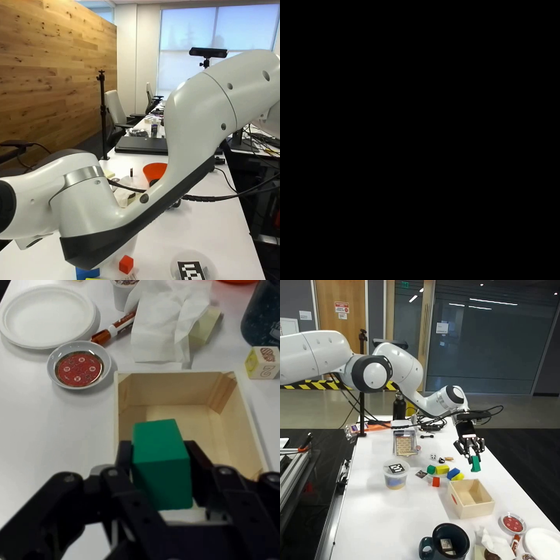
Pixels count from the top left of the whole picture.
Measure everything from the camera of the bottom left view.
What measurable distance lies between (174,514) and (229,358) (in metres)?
0.23

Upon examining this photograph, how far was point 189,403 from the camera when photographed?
14.03 inches

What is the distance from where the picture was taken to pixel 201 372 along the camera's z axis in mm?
315

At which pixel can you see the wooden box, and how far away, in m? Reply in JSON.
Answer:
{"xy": [173, 389], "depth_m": 0.334}

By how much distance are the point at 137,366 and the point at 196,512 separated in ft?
0.67

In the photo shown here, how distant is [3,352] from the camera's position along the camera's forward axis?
1.288 ft

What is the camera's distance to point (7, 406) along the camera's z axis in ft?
1.13

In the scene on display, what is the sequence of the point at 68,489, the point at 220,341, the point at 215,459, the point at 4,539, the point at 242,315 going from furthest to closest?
the point at 242,315, the point at 220,341, the point at 215,459, the point at 68,489, the point at 4,539

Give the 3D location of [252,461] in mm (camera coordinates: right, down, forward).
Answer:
(101, 38, 273)

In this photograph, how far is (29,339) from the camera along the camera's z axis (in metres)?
0.41

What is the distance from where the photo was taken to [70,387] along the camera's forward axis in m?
0.35

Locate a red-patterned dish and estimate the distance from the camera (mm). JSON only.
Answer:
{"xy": [79, 368], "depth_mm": 381}

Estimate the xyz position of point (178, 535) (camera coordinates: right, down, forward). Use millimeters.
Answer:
(11, 35, 87)

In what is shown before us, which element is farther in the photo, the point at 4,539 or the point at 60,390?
the point at 60,390

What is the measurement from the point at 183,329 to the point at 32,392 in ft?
0.70

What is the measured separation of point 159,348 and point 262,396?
144 mm

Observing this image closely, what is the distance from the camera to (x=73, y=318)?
1.436 ft

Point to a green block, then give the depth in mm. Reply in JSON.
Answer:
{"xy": [162, 486], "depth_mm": 149}

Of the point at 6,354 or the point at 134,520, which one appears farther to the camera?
the point at 6,354

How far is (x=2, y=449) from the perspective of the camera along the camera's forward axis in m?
0.31
